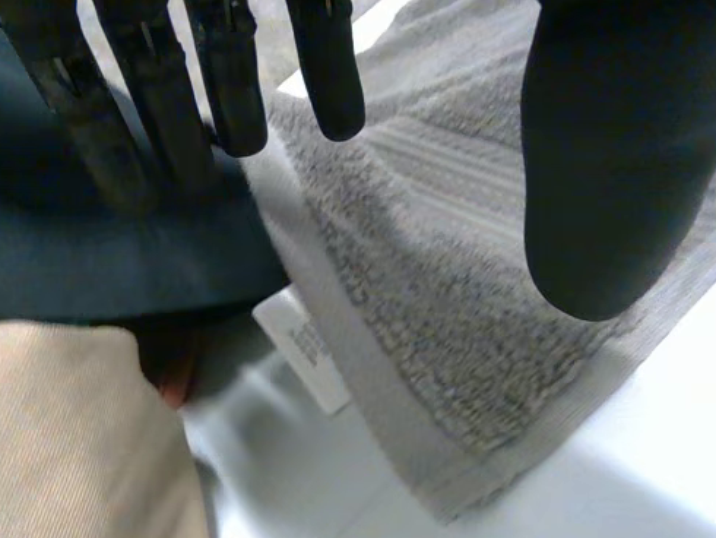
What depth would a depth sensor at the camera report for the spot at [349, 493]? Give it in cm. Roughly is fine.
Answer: 15
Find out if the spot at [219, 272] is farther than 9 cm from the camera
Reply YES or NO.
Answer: YES
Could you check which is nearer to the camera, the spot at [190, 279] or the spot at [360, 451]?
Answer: spot at [360, 451]
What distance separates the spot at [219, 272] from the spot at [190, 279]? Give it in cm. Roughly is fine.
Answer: 1
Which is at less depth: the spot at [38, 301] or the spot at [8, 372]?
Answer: spot at [8, 372]
